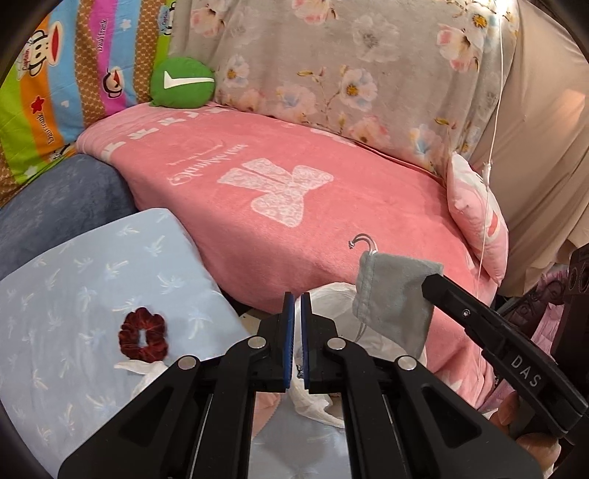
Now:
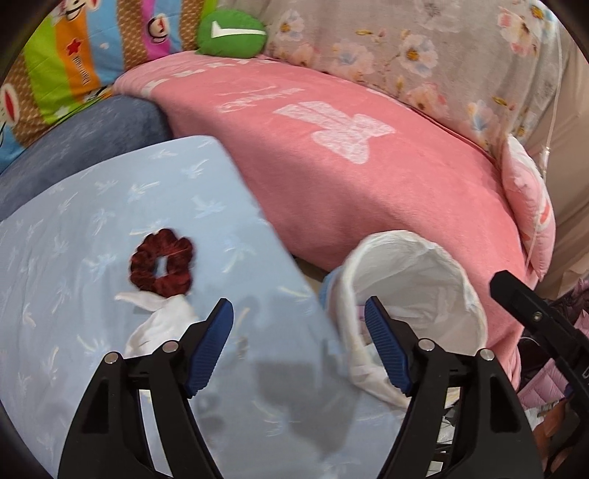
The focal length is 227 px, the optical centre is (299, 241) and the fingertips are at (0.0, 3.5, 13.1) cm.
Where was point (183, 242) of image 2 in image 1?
[156, 318]
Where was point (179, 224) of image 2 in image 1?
[150, 301]
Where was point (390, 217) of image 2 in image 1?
[323, 272]
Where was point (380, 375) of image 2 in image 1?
[318, 405]
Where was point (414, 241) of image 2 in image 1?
[347, 290]
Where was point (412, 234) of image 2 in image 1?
[344, 284]
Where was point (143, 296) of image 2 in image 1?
[133, 364]
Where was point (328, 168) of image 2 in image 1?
[266, 235]
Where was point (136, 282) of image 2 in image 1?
[125, 353]
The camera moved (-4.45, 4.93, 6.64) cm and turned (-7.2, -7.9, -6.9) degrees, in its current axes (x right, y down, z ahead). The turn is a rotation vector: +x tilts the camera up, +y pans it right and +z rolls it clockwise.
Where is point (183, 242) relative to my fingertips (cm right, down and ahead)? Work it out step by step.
Match in image 1: (156, 318)
Lens distortion: too large to triangulate
Depth by eye ≈ 22.4 cm
Right of the camera ≈ -12.6 cm
Down from the camera ≈ 0.2 cm
Offset = (right, down, depth) - fingertips = (-12.6, 0.2, 22.4) - (0.0, 3.5, 13.1) = (-12.6, -3.3, 9.3) cm
Between the fingers? no
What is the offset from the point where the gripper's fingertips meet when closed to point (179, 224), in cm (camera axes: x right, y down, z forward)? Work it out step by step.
Match in image 1: (150, 301)
Lens distortion: too large to triangulate
Depth by eye ≈ 25.8 cm
Right of the camera ≈ -15.3 cm
Down from the camera ≈ -2.1 cm
Offset = (right, down, depth) - fingertips = (-15.3, -2.1, 25.8) - (0.0, 3.5, 13.1) = (-15.3, -5.6, 12.7) cm
Between the fingers? no
